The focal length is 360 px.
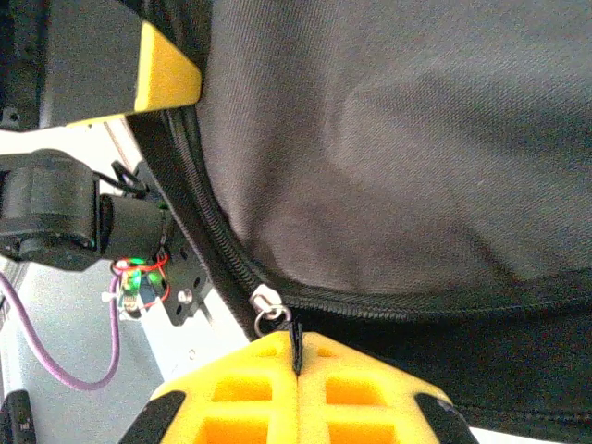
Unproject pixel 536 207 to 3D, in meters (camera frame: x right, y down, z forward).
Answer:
(0.077, -0.004, 0.114)

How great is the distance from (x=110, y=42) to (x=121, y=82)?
0.049ft

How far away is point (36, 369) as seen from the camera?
21.74 inches

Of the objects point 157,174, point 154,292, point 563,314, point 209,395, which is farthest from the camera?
point 154,292

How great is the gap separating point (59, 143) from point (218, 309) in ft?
1.466

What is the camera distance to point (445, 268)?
12.8 cm

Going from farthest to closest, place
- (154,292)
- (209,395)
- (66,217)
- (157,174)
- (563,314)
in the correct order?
(154,292), (66,217), (157,174), (563,314), (209,395)

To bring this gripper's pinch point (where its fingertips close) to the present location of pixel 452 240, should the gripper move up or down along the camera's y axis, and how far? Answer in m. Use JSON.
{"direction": "up", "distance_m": 0.027}

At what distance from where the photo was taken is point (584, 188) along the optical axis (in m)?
0.107

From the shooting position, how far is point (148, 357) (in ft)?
1.191

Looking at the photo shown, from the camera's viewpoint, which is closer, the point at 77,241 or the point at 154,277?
the point at 77,241

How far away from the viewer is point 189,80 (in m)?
0.158

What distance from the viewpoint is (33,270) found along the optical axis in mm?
640

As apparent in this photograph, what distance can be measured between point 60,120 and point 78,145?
0.522 m

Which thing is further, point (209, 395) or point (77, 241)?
point (77, 241)

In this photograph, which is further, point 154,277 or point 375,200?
point 154,277

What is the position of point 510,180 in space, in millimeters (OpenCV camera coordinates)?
(69, -13, 115)

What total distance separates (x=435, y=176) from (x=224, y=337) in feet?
0.759

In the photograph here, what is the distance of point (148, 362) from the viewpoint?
1.190 ft

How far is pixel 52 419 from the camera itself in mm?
485

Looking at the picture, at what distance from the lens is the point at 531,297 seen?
115 mm

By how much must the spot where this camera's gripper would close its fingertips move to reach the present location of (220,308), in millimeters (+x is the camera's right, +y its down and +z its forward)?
(-63, 41, 215)

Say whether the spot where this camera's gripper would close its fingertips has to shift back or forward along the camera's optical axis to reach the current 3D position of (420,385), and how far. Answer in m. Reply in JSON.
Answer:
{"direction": "back", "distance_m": 0.028}

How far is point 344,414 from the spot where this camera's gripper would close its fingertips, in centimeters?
3.6

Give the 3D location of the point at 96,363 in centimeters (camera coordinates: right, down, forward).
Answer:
(-23.6, 17.2, 43.1)

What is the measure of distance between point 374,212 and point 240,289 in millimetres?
57

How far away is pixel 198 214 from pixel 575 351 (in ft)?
0.442
